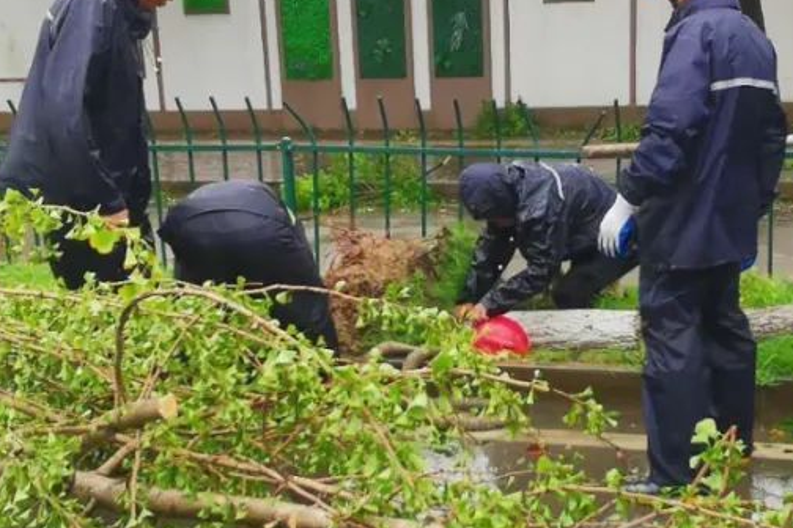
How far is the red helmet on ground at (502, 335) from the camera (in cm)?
584.4
